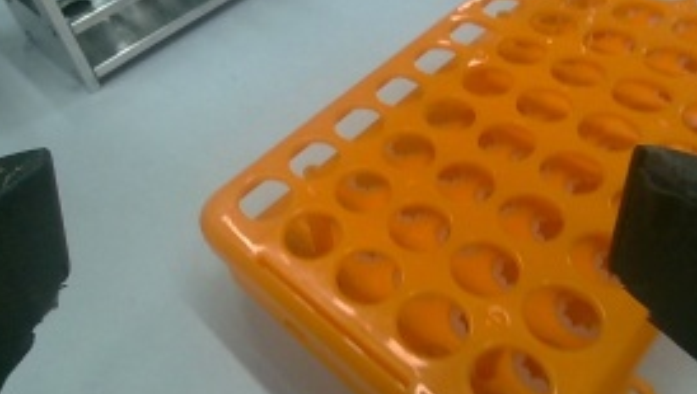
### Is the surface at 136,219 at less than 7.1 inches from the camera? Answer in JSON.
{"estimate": false}

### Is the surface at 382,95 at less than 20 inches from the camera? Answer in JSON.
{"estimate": true}

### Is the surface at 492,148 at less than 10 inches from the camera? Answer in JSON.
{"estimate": true}

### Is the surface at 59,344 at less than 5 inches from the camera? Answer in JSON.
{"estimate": false}

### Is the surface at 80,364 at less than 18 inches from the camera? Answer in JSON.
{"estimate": true}

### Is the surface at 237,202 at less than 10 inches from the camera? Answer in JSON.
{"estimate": true}

